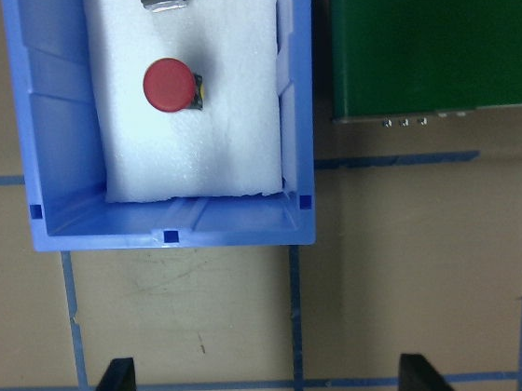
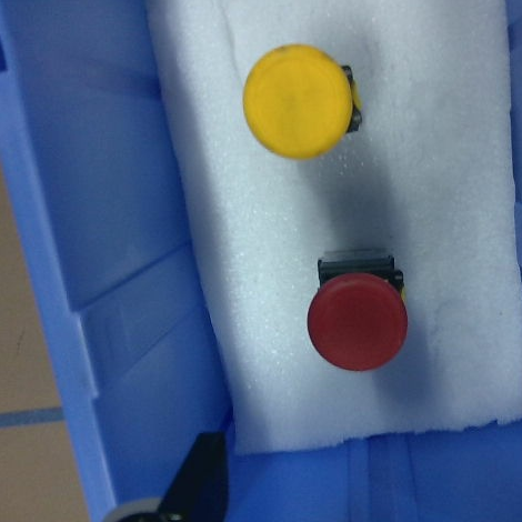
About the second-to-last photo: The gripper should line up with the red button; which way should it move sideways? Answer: left
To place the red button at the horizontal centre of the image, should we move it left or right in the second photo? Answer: left
